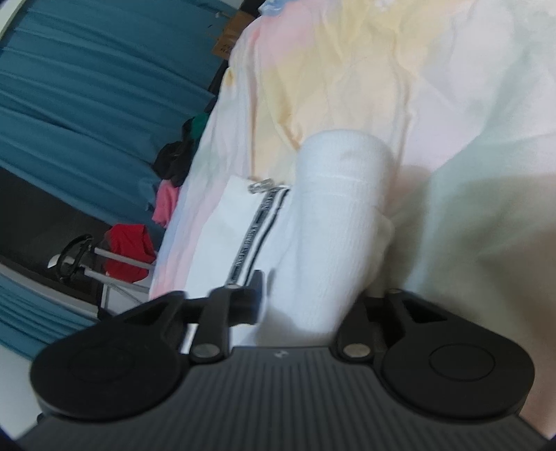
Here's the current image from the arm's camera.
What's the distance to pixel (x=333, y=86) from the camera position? 21.8cm
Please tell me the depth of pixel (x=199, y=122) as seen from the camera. 110.9cm
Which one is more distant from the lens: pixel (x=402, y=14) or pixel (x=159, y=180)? pixel (x=159, y=180)
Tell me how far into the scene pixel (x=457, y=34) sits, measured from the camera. 11.3cm
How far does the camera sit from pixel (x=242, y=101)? 39.8cm
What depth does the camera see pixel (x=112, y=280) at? 103.7cm
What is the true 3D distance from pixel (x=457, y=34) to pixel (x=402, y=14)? 8.0cm
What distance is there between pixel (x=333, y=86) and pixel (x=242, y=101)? 22.6cm
